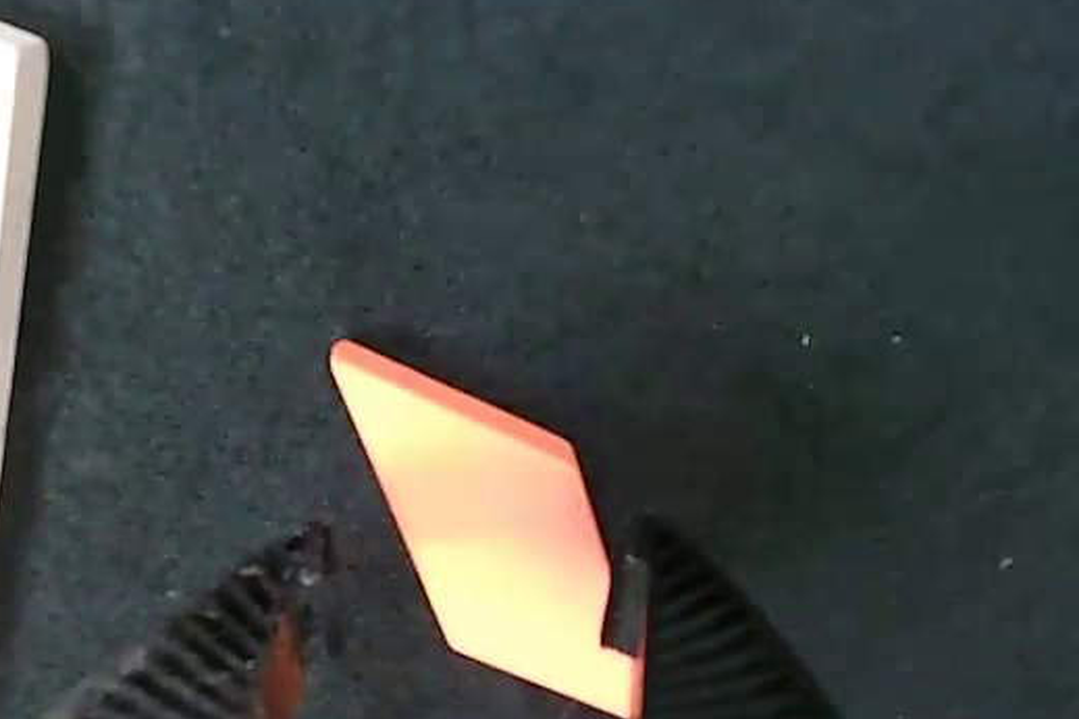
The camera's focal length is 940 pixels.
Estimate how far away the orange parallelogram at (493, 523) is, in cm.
13.6
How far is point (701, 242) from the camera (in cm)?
12.0
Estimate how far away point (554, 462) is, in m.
0.130
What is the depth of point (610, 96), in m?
0.112
